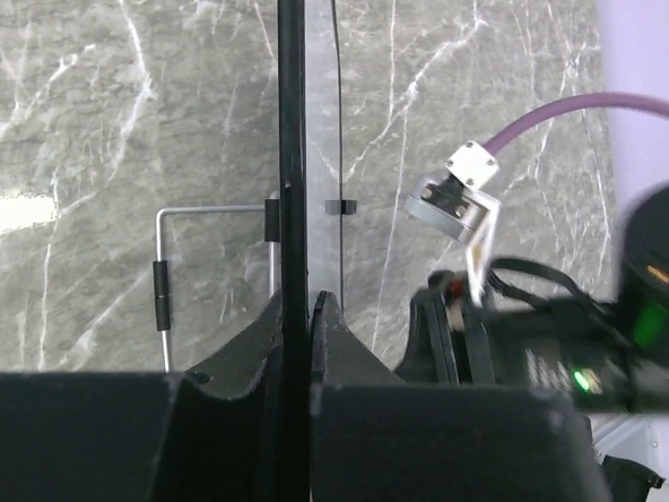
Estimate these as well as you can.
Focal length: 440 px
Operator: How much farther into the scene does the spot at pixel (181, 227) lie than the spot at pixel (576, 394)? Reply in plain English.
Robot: The spot at pixel (181, 227) is more remote from the camera than the spot at pixel (576, 394) by 14.4cm.
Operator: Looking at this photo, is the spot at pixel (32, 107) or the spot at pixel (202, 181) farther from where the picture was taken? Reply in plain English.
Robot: Between the spot at pixel (32, 107) and the spot at pixel (202, 181), the more distant from the lens is the spot at pixel (202, 181).
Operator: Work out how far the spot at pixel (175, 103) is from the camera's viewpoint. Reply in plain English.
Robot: The spot at pixel (175, 103) sits 34.2cm from the camera.
